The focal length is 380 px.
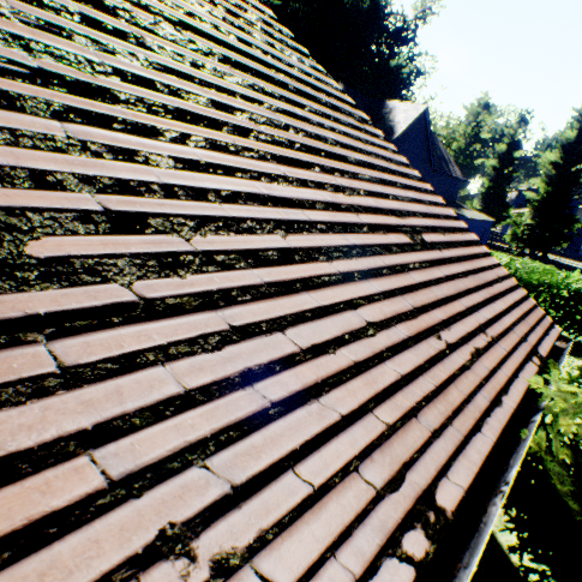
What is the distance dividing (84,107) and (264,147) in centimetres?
118

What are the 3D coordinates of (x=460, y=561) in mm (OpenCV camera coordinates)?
(936, 1493, 1960)

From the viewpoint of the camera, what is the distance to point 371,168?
13.0 feet

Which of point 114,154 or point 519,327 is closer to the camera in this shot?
point 114,154

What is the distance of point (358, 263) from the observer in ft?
9.13

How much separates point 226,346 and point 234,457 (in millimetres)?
467

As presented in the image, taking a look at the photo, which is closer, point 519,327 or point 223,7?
point 223,7

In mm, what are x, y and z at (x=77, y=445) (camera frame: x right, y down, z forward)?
(-629, 462, 1146)

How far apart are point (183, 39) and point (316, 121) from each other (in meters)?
1.28

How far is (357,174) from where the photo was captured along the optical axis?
363cm

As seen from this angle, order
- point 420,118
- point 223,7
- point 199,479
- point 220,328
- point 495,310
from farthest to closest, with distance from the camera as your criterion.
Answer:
1. point 420,118
2. point 495,310
3. point 223,7
4. point 220,328
5. point 199,479

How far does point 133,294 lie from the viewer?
5.03ft

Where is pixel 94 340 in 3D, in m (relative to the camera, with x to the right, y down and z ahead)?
(-0.67, 0.17, 1.35)

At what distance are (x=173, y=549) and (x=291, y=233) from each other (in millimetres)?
1765

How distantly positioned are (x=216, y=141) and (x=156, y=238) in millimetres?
981

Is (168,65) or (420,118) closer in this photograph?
(168,65)

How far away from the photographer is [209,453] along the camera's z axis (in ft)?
4.50

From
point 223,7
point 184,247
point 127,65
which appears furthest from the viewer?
point 223,7

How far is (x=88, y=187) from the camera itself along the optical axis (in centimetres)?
167

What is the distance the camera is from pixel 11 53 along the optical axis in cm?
180

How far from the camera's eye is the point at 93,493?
43.4 inches

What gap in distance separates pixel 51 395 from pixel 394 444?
63.5 inches

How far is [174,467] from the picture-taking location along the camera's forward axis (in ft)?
4.18
